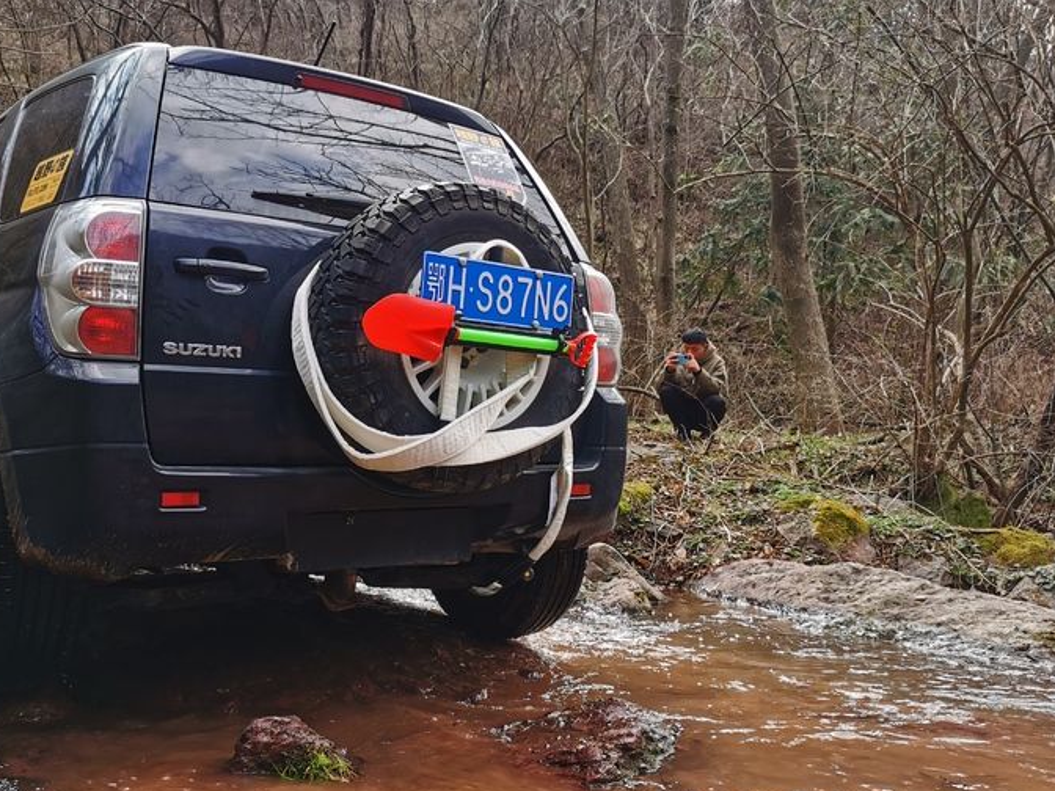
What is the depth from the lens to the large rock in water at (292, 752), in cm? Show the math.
Opposite edges: (233, 745), (355, 765)
True span parallel to the image plane ≈ 32.4 cm
Span in pixels = √((355 − 233)² + (765 − 745)²) = 124 px
Focal length ≈ 1050 px
Depth = focal length × true span / span in pixels = 1050 × 32.4 / 124 = 274.4 cm
